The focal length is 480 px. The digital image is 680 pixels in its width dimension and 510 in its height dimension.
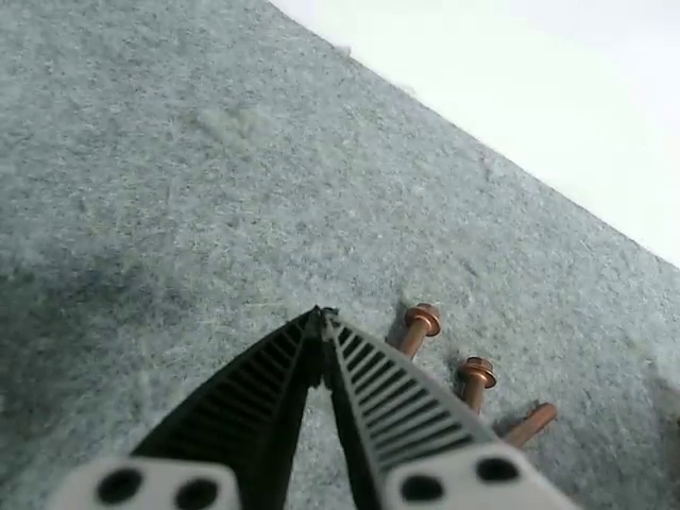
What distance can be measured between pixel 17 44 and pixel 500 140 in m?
0.375

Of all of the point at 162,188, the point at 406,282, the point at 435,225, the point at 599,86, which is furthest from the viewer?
the point at 599,86

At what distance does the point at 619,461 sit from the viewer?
288 millimetres

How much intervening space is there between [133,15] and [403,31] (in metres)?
0.208

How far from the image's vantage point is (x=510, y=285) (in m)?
0.337

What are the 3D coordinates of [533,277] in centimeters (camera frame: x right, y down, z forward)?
(14.5, 1.5, 35.8)

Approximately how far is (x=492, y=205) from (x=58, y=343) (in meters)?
0.319

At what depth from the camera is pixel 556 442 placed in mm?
271

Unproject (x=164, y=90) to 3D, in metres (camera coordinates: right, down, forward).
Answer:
(-0.102, -0.097, 0.282)

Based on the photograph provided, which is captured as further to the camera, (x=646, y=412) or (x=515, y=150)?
(x=515, y=150)

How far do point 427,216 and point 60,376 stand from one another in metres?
0.241

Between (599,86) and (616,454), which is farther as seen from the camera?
(599,86)

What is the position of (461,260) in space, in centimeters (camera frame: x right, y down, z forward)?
(8.3, 0.2, 32.6)

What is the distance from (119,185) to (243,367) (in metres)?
0.159

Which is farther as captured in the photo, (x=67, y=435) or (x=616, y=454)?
(x=616, y=454)

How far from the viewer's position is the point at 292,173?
11.56 inches

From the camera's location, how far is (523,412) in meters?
0.272

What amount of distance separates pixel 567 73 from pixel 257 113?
0.262 metres

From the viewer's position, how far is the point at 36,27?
0.263 meters

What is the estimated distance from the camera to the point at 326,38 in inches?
16.25

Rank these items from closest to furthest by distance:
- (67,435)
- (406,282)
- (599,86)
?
(67,435) < (406,282) < (599,86)

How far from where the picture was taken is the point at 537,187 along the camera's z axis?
0.449 meters

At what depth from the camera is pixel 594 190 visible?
1.526ft
